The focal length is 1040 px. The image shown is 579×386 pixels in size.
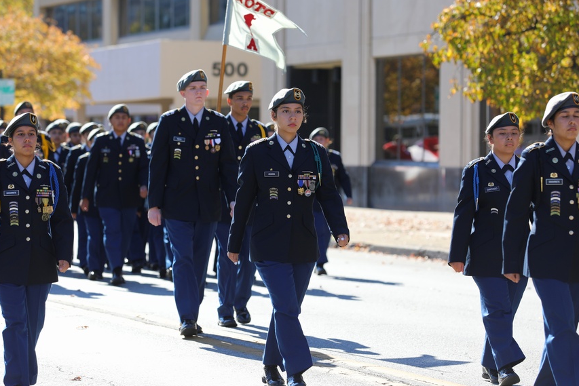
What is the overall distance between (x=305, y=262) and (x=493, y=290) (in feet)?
4.35

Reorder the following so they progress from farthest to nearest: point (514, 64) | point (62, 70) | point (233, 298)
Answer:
point (62, 70)
point (514, 64)
point (233, 298)

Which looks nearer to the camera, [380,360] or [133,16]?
[380,360]

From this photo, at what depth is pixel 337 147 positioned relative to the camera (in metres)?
30.6

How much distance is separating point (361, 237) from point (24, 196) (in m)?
13.0

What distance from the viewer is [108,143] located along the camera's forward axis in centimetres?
1311

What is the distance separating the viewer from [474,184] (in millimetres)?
7198

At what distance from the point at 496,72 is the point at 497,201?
9.04m

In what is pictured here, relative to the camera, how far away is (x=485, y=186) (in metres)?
7.19

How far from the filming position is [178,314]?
8.98 meters

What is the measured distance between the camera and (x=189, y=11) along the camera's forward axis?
3573cm

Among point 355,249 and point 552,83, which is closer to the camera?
point 552,83

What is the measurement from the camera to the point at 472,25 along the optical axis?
625 inches

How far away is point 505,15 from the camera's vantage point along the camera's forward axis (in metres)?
15.5

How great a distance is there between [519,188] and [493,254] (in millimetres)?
1028

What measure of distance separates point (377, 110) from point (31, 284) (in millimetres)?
21342

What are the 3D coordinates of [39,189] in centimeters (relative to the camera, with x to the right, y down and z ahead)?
(-164, -2, 679)

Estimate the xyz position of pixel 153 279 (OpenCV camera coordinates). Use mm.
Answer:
(-1736, 1111, 13240)

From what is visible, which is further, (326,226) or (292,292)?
(326,226)

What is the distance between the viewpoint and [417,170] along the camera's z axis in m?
26.2

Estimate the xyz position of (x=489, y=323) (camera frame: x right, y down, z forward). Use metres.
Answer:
(1.36, 0.89, 7.05)

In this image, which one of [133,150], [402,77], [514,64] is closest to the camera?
[133,150]

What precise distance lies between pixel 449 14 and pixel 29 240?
10744 millimetres
